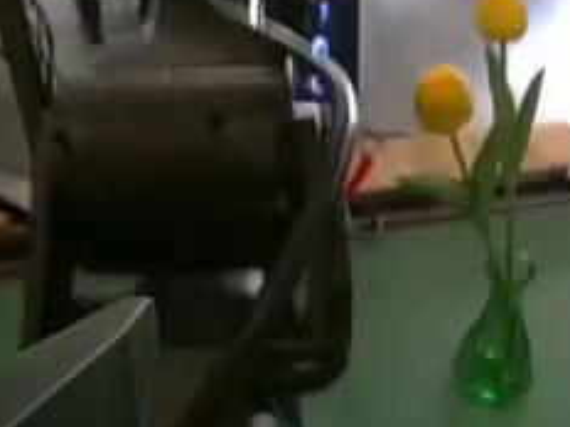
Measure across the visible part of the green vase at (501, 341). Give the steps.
Actual span ≈ 5.3 cm
Edge pixels: (463, 341), (529, 341)
Apparent span = 529 - 463 = 66 px
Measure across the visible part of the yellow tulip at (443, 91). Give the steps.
Actual span ≈ 3.9 cm
Edge pixels: (443, 65), (443, 133)
Apparent span = 133 - 65 = 68 px
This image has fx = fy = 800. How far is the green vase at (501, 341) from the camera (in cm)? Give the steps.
Depth = focal length × actual span / apparent span = 800 × 5.3 / 66 = 64.2 cm
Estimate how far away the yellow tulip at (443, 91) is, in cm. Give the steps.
Depth = focal length × actual span / apparent span = 800 × 3.9 / 68 = 45.9 cm
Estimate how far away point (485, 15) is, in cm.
58.0
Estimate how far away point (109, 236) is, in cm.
21.3
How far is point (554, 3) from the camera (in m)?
3.286
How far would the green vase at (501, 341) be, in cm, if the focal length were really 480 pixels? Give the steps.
Depth = focal length × actual span / apparent span = 480 × 5.3 / 66 = 38.5 cm
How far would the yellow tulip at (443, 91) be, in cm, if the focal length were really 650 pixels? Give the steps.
Depth = focal length × actual span / apparent span = 650 × 3.9 / 68 = 37.3 cm
